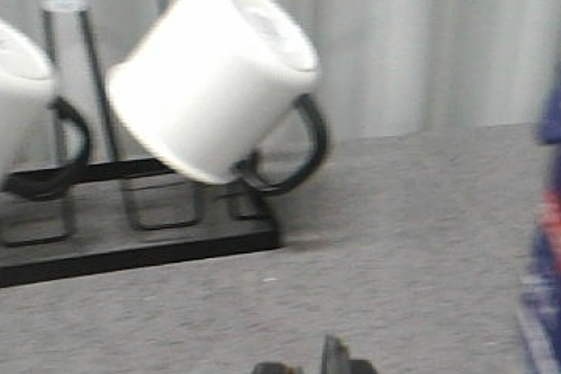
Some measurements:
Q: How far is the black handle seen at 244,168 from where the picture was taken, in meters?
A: around 0.455 meters
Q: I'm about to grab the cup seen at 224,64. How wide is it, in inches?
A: around 4.7 inches
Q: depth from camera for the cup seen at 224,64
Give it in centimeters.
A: around 39.5 centimeters
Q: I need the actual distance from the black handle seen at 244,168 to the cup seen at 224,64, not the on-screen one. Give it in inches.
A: around 3.0 inches
